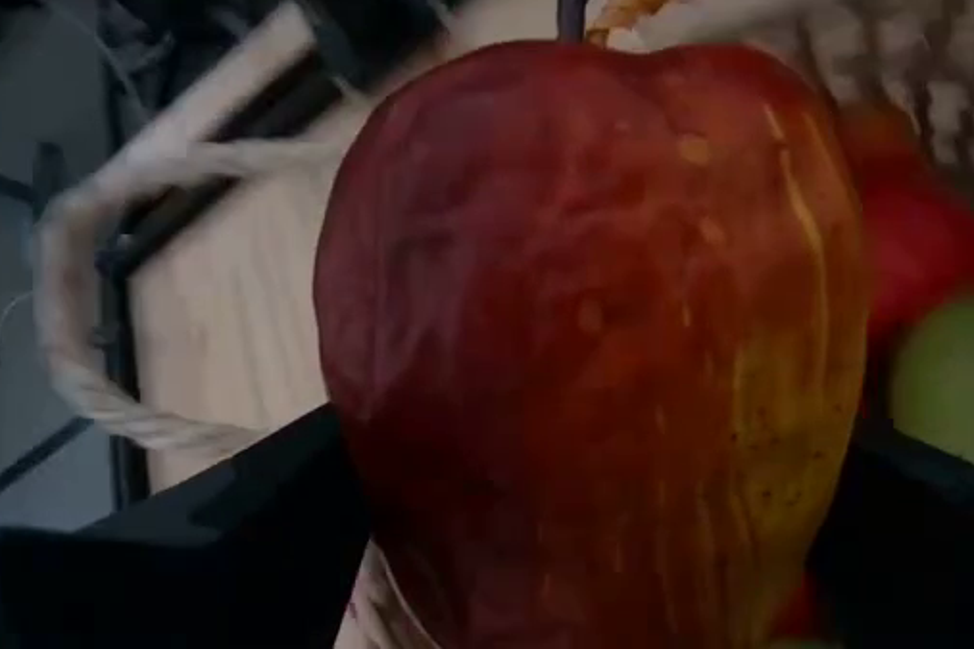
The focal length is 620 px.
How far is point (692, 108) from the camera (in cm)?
6.6
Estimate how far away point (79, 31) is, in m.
3.25
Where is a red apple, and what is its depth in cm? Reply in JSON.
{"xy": [592, 344], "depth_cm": 6.4}
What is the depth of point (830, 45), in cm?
27.0
